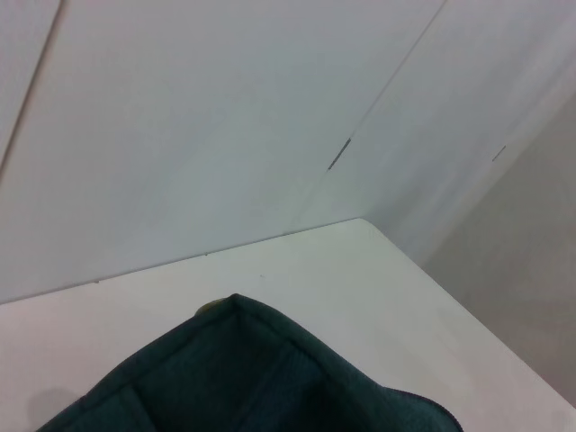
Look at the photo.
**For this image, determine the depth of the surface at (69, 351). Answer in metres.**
It's roughly 0.390 m from the lens.

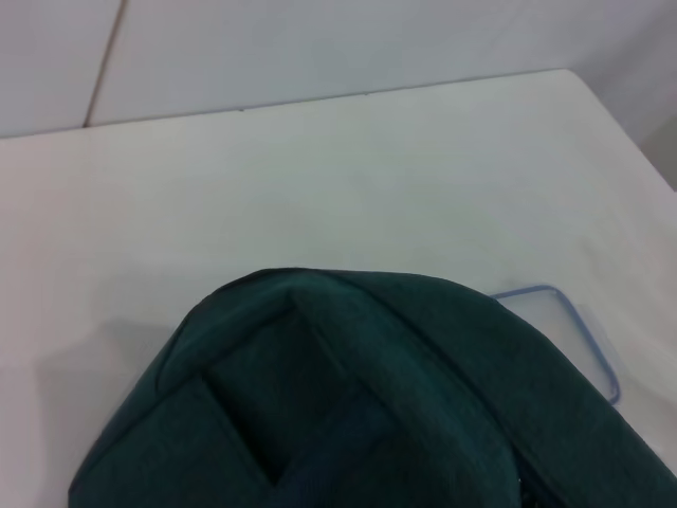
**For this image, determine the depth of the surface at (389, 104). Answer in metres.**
It's roughly 0.575 m from the lens.

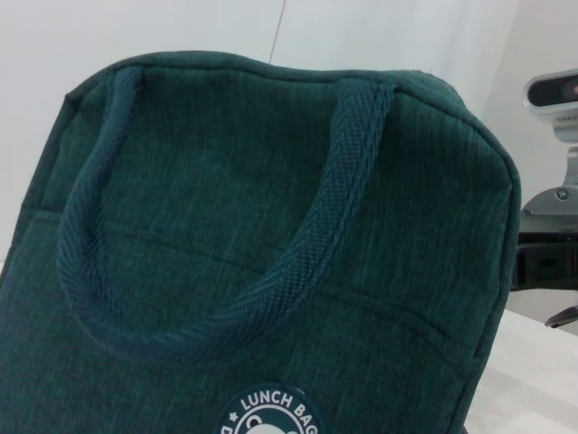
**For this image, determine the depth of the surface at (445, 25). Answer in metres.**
It's roughly 1.122 m from the lens.

